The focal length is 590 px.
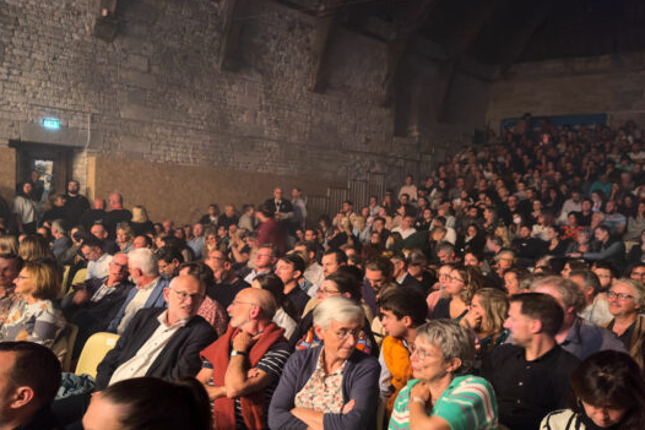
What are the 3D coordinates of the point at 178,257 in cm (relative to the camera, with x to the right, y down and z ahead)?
(-125, 37, 506)

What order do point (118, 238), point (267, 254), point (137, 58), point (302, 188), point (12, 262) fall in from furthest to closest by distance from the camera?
point (302, 188)
point (137, 58)
point (118, 238)
point (267, 254)
point (12, 262)

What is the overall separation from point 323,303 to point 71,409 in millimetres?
1260

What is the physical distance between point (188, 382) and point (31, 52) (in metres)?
10.5

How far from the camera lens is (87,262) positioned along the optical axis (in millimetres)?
6865

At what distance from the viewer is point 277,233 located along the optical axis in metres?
9.38

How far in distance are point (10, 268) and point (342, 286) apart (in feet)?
7.93

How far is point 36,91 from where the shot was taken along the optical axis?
10.5m

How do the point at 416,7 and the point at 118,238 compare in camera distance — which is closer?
the point at 118,238

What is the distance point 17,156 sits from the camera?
10.6m

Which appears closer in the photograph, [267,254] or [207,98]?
[267,254]

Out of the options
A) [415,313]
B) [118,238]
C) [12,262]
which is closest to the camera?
[415,313]

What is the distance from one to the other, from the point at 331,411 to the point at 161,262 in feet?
9.54

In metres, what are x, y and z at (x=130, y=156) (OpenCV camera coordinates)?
(-3.82, -1.16, 11.72)

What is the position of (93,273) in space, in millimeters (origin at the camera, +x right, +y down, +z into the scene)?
(-2401, 621, 6114)

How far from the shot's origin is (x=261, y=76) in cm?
1375

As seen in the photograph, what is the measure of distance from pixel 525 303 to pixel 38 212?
9.56m

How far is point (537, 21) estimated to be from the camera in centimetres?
1840

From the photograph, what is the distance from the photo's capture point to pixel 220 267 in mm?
5464

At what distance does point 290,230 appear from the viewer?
42.8ft

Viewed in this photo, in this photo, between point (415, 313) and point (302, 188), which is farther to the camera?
point (302, 188)

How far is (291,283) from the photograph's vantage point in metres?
4.90

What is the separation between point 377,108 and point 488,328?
13.3 metres
